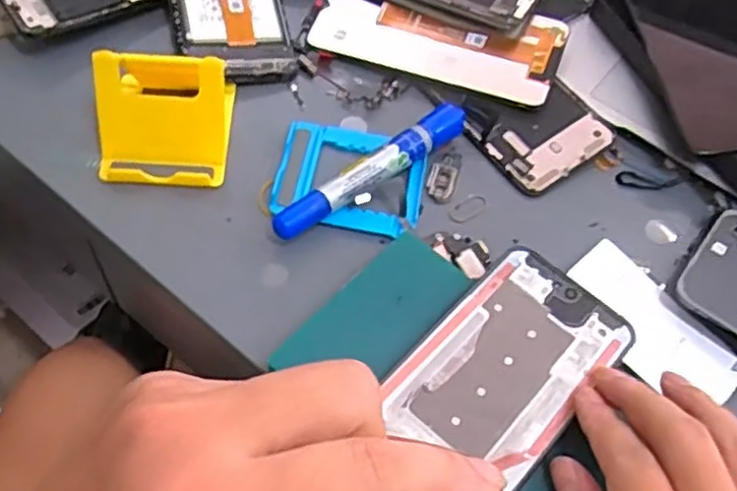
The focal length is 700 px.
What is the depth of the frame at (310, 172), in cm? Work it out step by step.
Edges: (277, 165), (422, 194)
True size across the view ~ 8.6 cm
Apparent size = sqrt((422 - 277)**2 + (194 - 165)**2) = 148 px
Depth = focal length * true size / apparent size = 700 * 8.6 / 148 = 40.7 cm
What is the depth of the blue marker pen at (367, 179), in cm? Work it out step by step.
Edges: (276, 235), (464, 111)
True size across the view ~ 12.7 cm
Apparent size = sqrt((464 - 276)**2 + (235 - 111)**2) = 225 px
Depth = focal length * true size / apparent size = 700 * 12.7 / 225 = 39.5 cm
